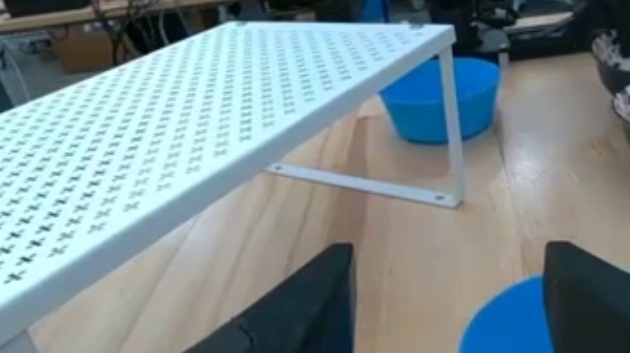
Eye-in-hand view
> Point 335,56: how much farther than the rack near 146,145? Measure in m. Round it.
Something like 0.07 meters.
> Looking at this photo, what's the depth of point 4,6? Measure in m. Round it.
Close to 2.05 meters.
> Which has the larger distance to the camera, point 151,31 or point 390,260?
Point 151,31 is deeper.
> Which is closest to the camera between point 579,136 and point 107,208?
Point 107,208.
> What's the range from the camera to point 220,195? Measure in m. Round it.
I'd say 0.27 meters.
